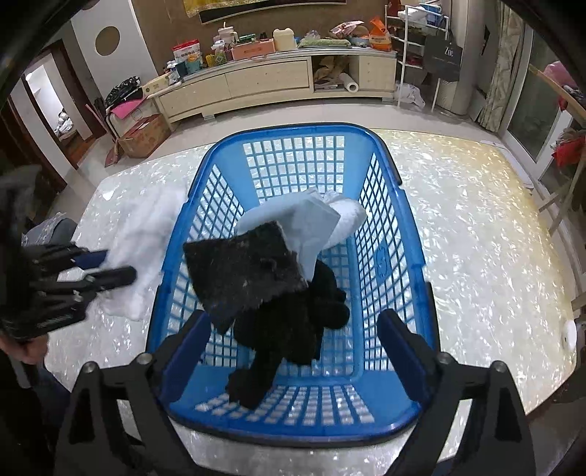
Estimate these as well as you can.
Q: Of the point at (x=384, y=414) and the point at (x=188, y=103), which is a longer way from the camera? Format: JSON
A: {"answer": "point at (x=188, y=103)"}
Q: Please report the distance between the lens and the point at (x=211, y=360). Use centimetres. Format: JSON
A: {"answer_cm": 16.8}
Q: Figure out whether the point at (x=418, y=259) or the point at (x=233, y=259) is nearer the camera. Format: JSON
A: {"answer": "point at (x=418, y=259)"}
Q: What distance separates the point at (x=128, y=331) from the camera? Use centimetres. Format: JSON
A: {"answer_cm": 25.6}
